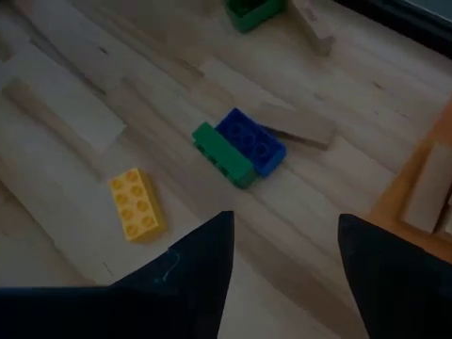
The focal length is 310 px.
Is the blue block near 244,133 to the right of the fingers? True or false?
false
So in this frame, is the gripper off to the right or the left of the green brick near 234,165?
right
